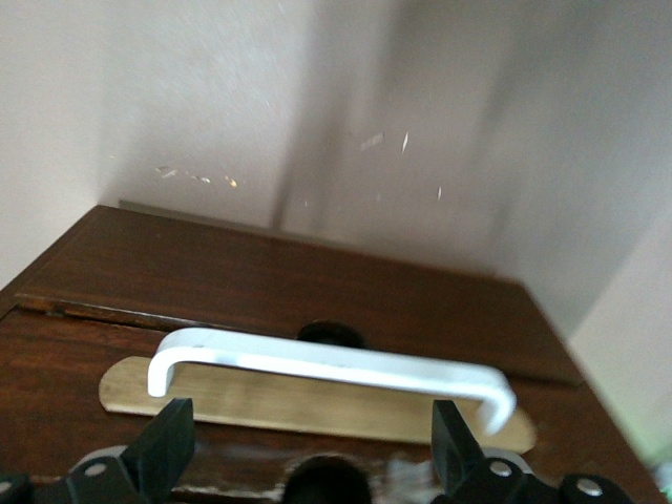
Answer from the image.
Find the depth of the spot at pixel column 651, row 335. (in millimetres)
389

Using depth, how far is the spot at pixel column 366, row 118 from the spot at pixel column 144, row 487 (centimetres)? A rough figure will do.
23

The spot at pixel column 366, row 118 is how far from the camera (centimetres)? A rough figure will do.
27

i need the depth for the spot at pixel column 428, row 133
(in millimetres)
279

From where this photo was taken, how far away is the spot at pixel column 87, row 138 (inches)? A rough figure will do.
11

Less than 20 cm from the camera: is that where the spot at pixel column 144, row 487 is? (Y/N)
Y

